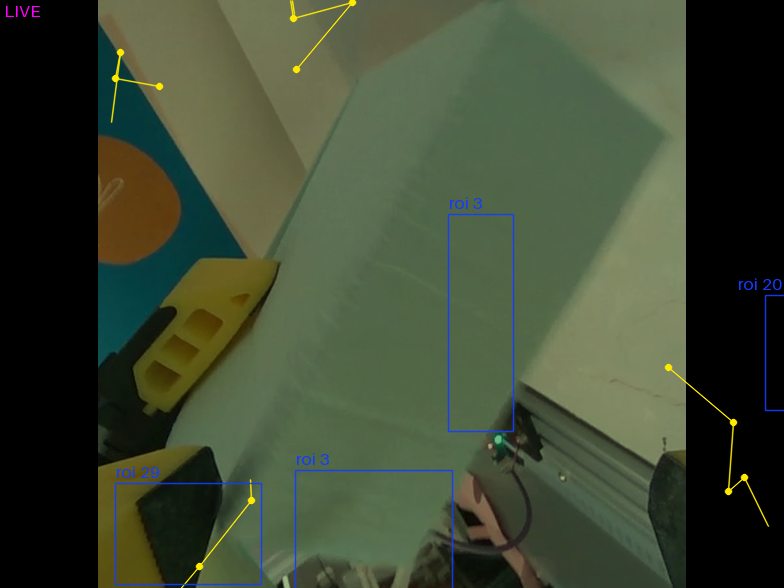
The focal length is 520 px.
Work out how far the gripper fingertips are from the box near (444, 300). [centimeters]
3.2cm

